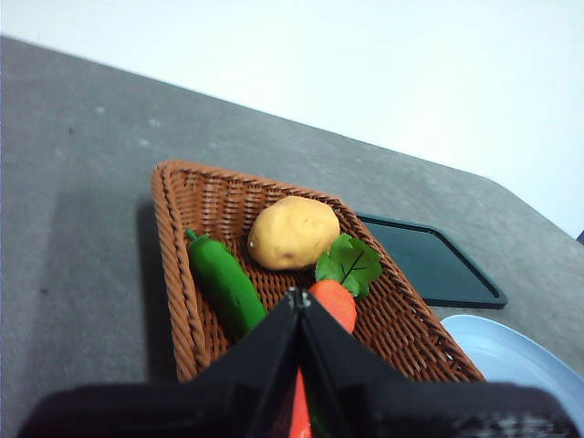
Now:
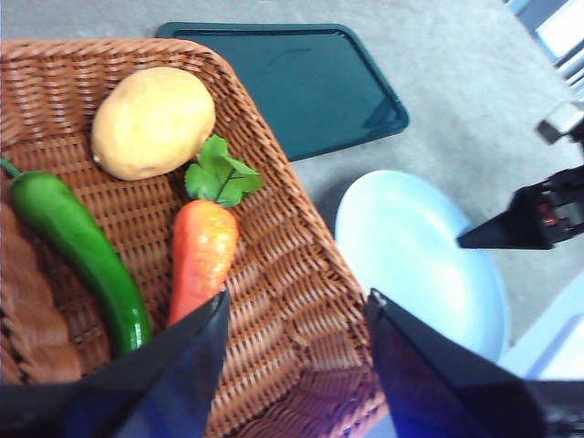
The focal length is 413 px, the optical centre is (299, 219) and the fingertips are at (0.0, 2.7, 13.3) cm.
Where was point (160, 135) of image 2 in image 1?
[303, 228]
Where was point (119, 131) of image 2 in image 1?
[276, 220]
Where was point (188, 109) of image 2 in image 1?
[323, 216]
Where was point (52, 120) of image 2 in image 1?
[220, 226]
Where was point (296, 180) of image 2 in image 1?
[409, 284]
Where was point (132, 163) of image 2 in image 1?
[279, 246]
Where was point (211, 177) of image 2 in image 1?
[337, 267]
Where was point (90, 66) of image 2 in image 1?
[257, 193]
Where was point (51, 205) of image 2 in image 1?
[219, 256]
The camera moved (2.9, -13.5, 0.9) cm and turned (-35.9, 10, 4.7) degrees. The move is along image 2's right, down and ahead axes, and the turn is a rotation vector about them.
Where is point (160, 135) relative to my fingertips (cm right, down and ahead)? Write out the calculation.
Same point in image 1: (303, 228)
Lens distortion: small
With the camera's turn undone = (303, 228) rotated by (35.9, -10, -4.7) degrees = (209, -66)
Shift in y = -66 - 135 = -201 px
Pixels from centre = -66 - 219 = -285 px
Depth = (focal length * move down - pixels from centre * move ahead) / shift = (413 * (-13.5) - (-285) * 0.9) / (-201) = (-5575.5 - (-256.5)) / (-201) = -5319 / (-201) = 26.5 cm
Right of the camera = (x - centre x) * depth / focal length = (160 - 299) * 26.5 / 413 = -8.9 cm
Down from the camera = (y - centre y) * depth / focal length = (135 - 219) * 26.5 / 413 = -5.4 cm
Offset = (right, down, depth) - fingertips = (-8.9, -5.4, 26.5) - (0.0, 2.7, 13.3) = (-8.9, -8.1, 13.2) cm
Is that point where the fingertips would close? no
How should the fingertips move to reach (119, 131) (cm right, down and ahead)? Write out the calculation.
Same point in image 1: (276, 220)
Lens distortion: small
With the camera's turn undone = (276, 220) rotated by (35.9, -10, -4.7) degrees = (173, -77)
Shift in y = -77 - 131 = -208 px
Pixels from centre = -77 - 219 = -296 px
Depth = (focal length * move down - pixels from centre * move ahead) / shift = (413 * (-13.5) - (-296) * 0.9) / (-208) = (-5575.5 - (-266.4)) / (-208) = -5309.1 / (-208) = 25.5 cm
Right of the camera = (x - centre x) * depth / focal length = (119 - 299) * 25.5 / 413 = -11.1 cm
Down from the camera = (y - centre y) * depth / focal length = (131 - 219) * 25.5 / 413 = -5.4 cm
Offset = (right, down, depth) - fingertips = (-11.1, -5.4, 25.5) - (0.0, 2.7, 13.3) = (-11.1, -8.1, 12.2) cm
Is that point where the fingertips would close? no
